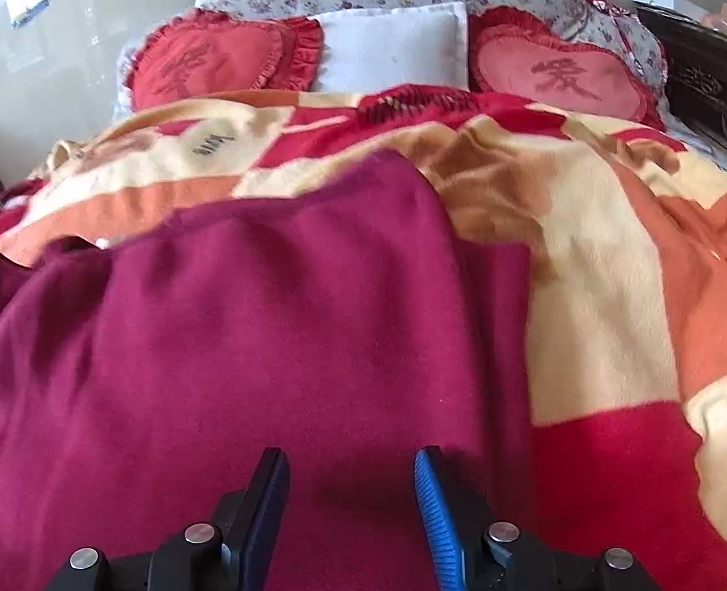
Relative to the camera, is point <459, 423> nearer than point <140, 178>?
A) No B) Yes
Answer: B
how far is point <140, 178> from point <276, 513> in real life
A) 0.509 metres B) 0.301 metres
Answer: B
Between point <276, 513> and point <439, 75>, which is nearer the lens?
A) point <439, 75> B) point <276, 513>
Answer: B
Quick one: depth of point <606, 276>?
A) 0.773 metres B) 0.378 metres C) 0.091 metres D) 0.185 metres
Answer: D
What is the true 3D distance from point <439, 75> to point <459, 423>?
A) 0.311 metres B) 0.677 metres C) 1.473 metres D) 3.203 metres
Answer: B
